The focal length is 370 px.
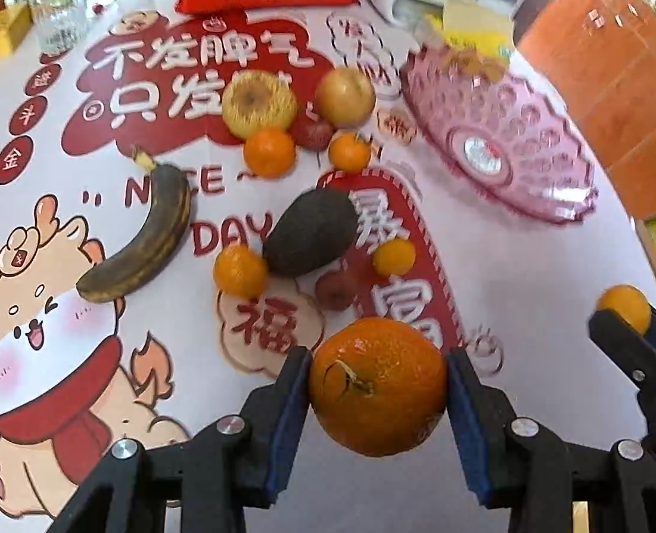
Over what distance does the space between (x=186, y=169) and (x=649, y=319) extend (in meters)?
0.37

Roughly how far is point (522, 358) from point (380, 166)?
24.1cm

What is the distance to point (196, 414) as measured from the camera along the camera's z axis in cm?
23.4

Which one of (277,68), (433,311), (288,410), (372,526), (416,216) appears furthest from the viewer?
(277,68)

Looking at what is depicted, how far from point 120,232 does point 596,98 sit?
2139mm

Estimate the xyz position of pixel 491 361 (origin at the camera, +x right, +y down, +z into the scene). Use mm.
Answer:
(147, 88, 303)

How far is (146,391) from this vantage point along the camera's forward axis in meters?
0.23

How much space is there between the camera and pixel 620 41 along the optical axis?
115.0 centimetres

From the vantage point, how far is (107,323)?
24.2 centimetres

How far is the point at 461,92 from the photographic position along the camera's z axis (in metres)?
0.42

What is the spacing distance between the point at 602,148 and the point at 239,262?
2.02m

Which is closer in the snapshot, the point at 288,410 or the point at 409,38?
the point at 288,410

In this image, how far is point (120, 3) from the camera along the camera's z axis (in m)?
0.39

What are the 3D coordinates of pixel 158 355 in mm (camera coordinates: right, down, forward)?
(-126, 64, 244)

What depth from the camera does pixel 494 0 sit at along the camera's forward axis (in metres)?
0.45

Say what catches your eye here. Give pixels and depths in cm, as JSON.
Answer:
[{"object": "worktop", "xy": [524, 278], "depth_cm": 35.2}, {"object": "stemmed mandarin", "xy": [378, 386], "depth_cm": 9.4}]

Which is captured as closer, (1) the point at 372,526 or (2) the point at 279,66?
(1) the point at 372,526

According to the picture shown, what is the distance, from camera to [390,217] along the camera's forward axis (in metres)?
0.34
